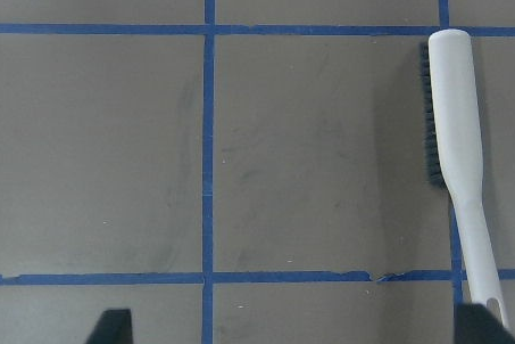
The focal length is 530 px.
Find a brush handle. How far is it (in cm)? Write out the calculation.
Location: (449, 46)
Edge pixels: (445, 181), (482, 176)
Apparent size = √((482 - 445)² + (181 - 176)²) = 37 px
Real size ≈ 3.3 cm
Distance = focal length · real size / apparent size = 530 · 3.3 / 37 = 47.3 cm
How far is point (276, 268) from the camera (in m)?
0.500
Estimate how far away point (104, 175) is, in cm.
50.3
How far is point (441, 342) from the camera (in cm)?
49.9
